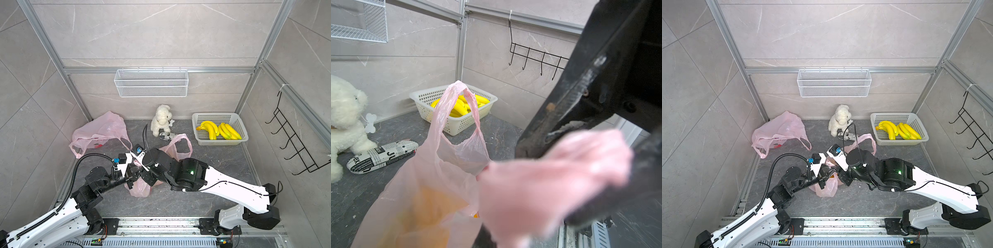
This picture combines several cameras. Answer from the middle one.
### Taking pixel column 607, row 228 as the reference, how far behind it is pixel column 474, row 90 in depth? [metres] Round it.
0.42

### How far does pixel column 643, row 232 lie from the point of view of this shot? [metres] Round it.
0.40

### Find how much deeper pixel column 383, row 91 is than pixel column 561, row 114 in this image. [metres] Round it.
0.50

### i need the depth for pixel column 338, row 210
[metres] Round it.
0.31

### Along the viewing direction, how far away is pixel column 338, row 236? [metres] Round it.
0.28

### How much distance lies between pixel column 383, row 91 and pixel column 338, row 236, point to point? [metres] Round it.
0.45

